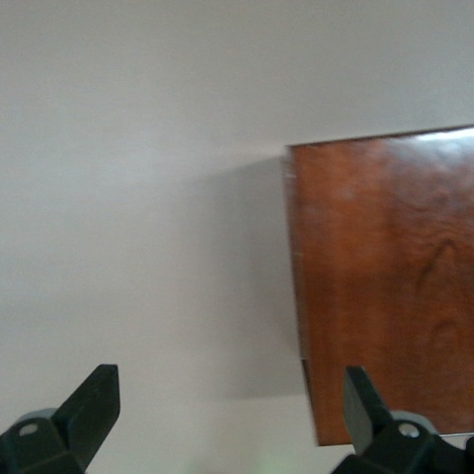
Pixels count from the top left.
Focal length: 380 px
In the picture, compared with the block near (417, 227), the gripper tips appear lower.
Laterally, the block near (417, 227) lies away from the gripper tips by 178 millimeters to the right.
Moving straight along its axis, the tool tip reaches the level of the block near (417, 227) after 237 millimeters.
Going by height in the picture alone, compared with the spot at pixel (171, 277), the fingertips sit lower.
